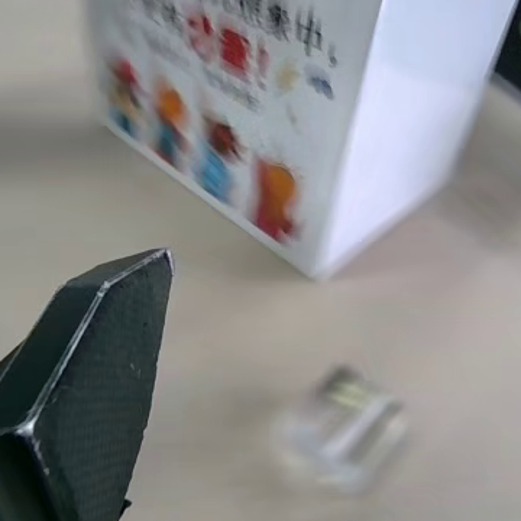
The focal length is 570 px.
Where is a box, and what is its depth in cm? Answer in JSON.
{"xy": [288, 61], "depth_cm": 20.6}
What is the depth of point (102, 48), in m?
0.28
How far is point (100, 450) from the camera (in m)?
0.07
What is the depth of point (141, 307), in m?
0.09
